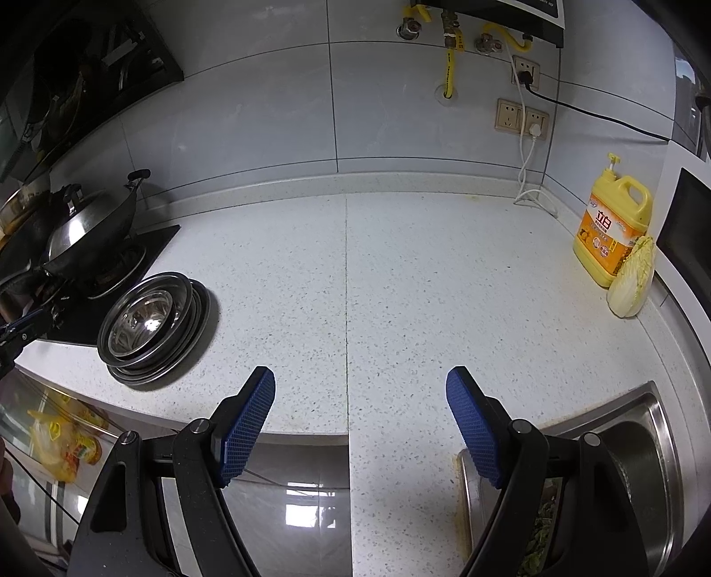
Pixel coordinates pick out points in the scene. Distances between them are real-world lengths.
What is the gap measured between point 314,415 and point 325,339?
97 mm

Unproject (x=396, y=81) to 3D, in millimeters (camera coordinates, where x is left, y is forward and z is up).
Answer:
(-84, 443, 465)

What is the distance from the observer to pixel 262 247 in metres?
0.472

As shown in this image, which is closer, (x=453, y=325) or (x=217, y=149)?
(x=453, y=325)

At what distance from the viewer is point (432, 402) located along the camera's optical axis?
0.257 meters

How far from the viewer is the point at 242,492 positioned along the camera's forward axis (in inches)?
30.58

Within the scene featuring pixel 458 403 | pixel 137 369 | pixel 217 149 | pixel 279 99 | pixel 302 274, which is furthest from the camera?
pixel 217 149

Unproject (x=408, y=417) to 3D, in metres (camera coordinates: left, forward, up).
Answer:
(-0.050, 0.247, -0.115)

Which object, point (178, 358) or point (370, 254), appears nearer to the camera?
point (178, 358)

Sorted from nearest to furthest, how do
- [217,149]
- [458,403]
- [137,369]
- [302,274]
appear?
[458,403] < [137,369] < [302,274] < [217,149]

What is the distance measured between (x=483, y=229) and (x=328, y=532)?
103.2 centimetres

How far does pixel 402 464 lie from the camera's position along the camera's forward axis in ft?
0.700

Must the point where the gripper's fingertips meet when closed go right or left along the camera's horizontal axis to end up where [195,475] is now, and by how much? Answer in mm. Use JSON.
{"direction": "left", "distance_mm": 44}

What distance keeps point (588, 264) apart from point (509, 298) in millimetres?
240

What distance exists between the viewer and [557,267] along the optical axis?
16.04 inches

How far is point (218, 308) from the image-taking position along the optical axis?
0.364 m

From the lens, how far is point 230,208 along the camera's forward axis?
2.018ft

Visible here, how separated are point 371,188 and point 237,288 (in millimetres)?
397

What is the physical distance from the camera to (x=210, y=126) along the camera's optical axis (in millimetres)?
478

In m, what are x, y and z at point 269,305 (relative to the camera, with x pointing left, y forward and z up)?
(0.120, 0.364, -0.008)

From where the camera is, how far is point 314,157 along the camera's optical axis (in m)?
0.566

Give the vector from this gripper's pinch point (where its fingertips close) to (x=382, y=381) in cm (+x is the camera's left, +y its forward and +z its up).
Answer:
(-2.5, 14.9, -4.9)

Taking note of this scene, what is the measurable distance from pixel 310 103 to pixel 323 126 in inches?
2.51

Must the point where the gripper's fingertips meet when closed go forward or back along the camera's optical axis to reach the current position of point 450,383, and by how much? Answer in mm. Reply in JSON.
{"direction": "back", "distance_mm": 20}

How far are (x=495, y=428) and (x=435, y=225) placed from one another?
48.4cm

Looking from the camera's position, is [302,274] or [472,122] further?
[472,122]

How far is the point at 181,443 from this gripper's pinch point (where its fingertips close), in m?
0.087
